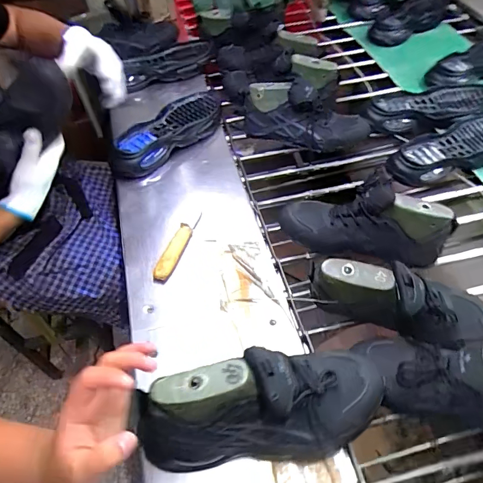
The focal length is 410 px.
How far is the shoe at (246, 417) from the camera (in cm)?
44.8
